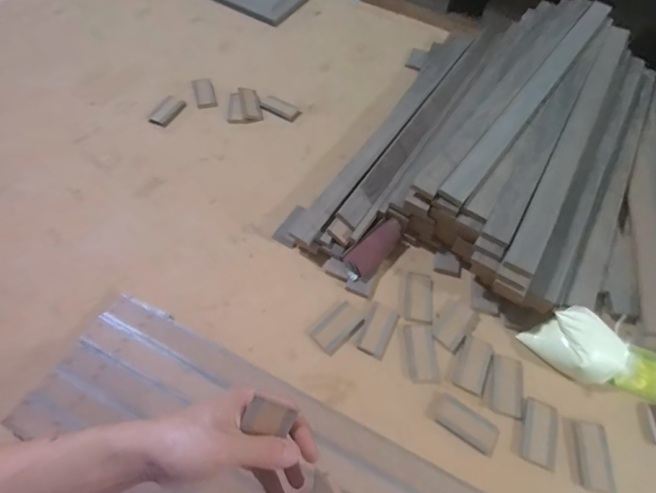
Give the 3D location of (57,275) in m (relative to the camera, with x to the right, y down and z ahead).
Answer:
(-0.415, 0.045, 0.577)

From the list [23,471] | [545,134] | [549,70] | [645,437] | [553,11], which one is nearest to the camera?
[23,471]

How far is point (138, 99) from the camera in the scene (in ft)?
2.58

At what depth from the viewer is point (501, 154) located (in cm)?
63.2

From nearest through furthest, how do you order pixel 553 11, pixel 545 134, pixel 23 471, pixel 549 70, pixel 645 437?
pixel 23 471 < pixel 645 437 < pixel 545 134 < pixel 549 70 < pixel 553 11

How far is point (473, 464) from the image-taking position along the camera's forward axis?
1.662 ft

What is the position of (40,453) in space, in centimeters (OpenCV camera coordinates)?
(-22.7, 16.3, 29.9)

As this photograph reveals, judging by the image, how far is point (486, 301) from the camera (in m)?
0.61

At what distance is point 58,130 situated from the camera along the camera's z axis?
720mm

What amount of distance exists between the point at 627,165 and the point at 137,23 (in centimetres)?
117.3

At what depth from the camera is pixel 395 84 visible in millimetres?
874

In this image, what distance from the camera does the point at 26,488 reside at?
290 mm

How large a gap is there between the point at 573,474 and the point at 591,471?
2.3 centimetres

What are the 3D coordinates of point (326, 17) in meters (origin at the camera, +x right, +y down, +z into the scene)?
(-0.004, -0.586, 0.967)

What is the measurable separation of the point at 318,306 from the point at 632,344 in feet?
1.55

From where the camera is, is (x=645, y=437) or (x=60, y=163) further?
(x=60, y=163)

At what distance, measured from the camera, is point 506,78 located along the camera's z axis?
0.72 meters

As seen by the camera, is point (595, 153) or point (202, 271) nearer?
point (202, 271)

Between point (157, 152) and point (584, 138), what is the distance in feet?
2.60

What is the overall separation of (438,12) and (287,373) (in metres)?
2.13

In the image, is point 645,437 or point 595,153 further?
point 595,153

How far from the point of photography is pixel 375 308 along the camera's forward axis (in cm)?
60.0

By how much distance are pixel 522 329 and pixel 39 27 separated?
1261 millimetres
